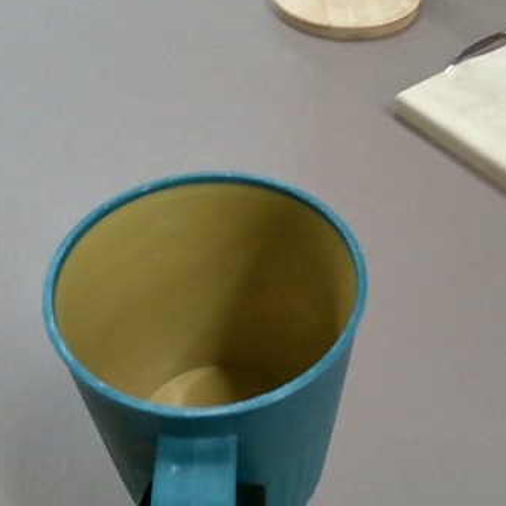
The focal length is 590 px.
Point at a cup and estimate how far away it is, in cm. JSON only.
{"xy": [203, 296], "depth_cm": 21.6}
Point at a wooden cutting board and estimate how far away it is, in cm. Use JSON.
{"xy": [491, 108], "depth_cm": 41.9}
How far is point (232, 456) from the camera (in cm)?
13.8
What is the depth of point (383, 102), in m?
0.45
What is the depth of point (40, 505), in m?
0.28
